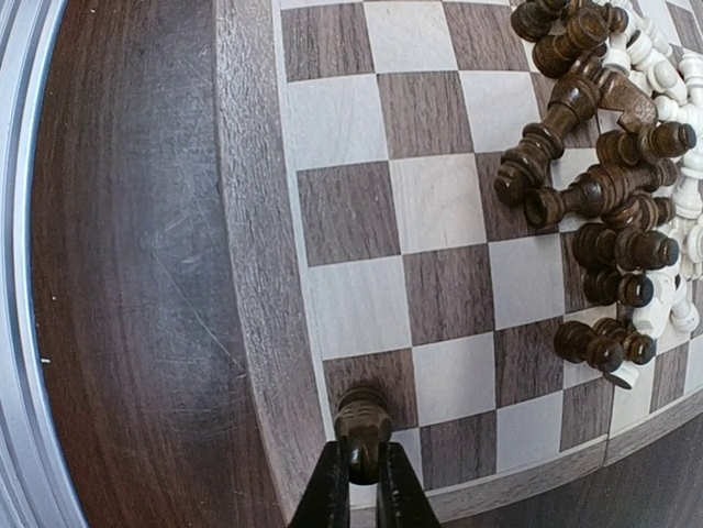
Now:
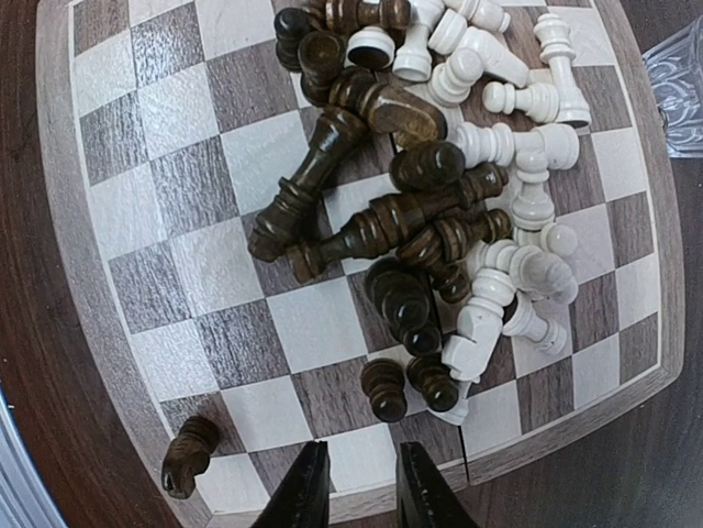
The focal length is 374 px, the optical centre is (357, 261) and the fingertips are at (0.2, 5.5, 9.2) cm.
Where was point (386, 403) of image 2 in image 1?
[609, 353]
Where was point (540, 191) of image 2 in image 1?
[695, 188]
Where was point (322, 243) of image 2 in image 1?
[562, 192]
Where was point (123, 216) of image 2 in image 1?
[329, 123]
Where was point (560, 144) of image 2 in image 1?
out of view
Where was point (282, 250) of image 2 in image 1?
[527, 190]
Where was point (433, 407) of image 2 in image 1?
[636, 360]
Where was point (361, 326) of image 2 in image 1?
[564, 285]
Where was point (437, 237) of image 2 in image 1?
[641, 208]
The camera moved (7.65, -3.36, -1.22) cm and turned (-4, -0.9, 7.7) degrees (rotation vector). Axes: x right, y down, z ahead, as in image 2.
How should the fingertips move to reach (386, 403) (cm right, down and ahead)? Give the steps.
In image 1: (609, 353)
Lens distortion: too large to triangulate
Depth by eye ≈ 11.1 cm
Right of the camera ≈ 0.9 cm
Down from the camera ≈ 4.5 cm
From the fingertips = (right, down, depth) − fingertips = (0.9, 4.5, 11.1) − (0.2, 5.5, 9.2) = (0.7, -1.0, 1.9) cm
Would the fingertips close on that exact spot? no
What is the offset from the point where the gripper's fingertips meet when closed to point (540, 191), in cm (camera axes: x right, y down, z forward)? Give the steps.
In image 1: (695, 188)
Lens distortion: too large to triangulate
Depth by eye ≈ 11.7 cm
Right of the camera ≈ 6.4 cm
Down from the camera ≈ -2.4 cm
From the fingertips = (right, down, depth) − fingertips = (6.4, -2.4, 11.7) − (0.2, 5.5, 9.2) = (6.2, -7.9, 2.5) cm
Would the fingertips close on that exact spot? no
